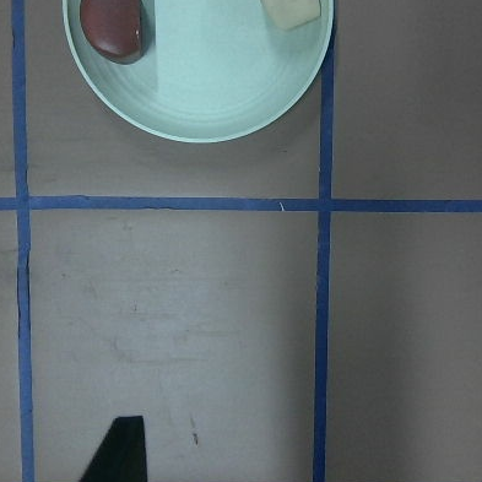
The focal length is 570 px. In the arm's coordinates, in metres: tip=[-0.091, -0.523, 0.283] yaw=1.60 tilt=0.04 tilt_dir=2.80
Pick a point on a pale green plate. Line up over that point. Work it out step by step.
Pale green plate: pixel (216, 74)
Spot straight below the gripper: (280, 271)
Error right in the image ≈ -0.049 m
Error up in the image ≈ 0.156 m
Image right, in the arm's axes = (cos(yaw), sin(yaw)) = (cos(1.60), sin(1.60)) = (-0.029, 1.000)
Image up, in the arm's axes = (-sin(yaw), cos(yaw)) = (-1.000, -0.029)
Move = error right × image right + error up × image up = -0.049 × (-0.029, 1.000) + 0.156 × (-1.000, -0.029) = (-0.155, -0.054) m
Target = tip + move = (-0.091, -0.523) + (-0.155, -0.054) = (-0.246, -0.577) m
Length of the move = √((-0.155)² + (-0.054)²) = 0.164 m
Lined up before moving (within 0.02 m)? 0.164 ≥ 0.02, so no
